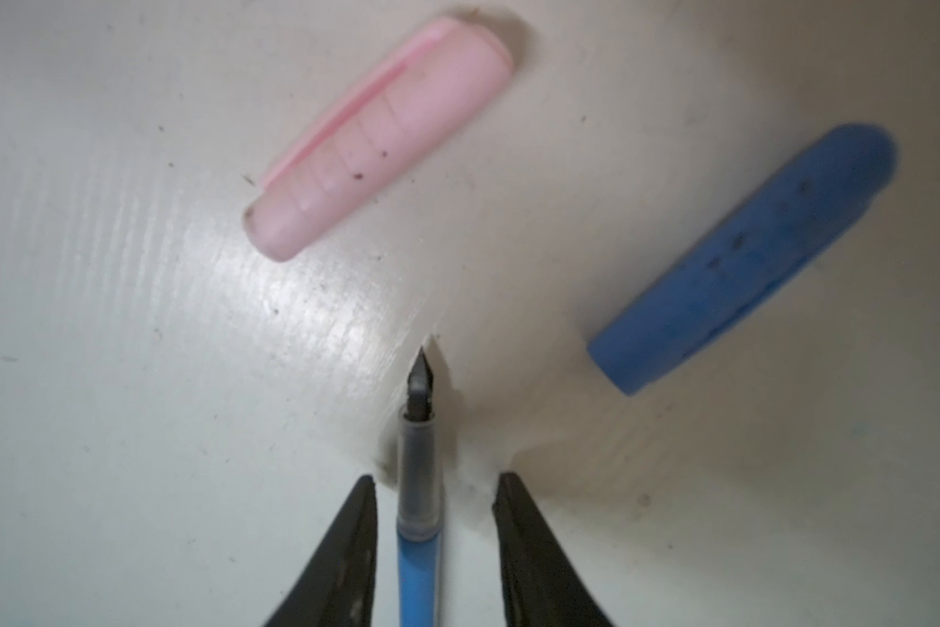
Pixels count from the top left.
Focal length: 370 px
| grip width for the pale pink pen cap | 1.9 cm. |
| longest extent of the pale pink pen cap | 5.6 cm. |
| closest between the pale pink pen cap and the blue pen at pixel x=418, y=454 | The pale pink pen cap. |
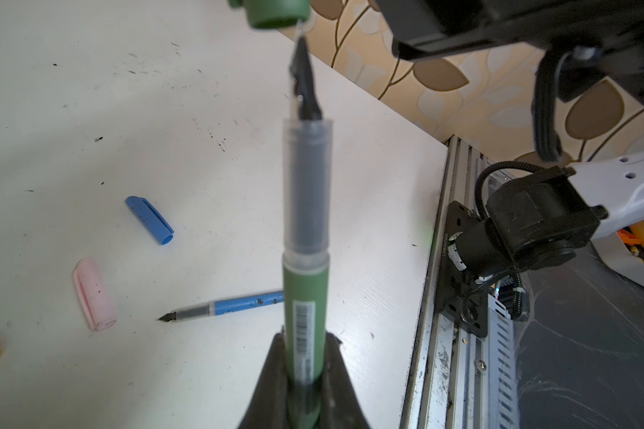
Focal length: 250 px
| grip width for the pink cap at pixel x=94, y=297 | 2.3 cm. |
| longest extent of the pink cap at pixel x=94, y=297 | 5.8 cm. |
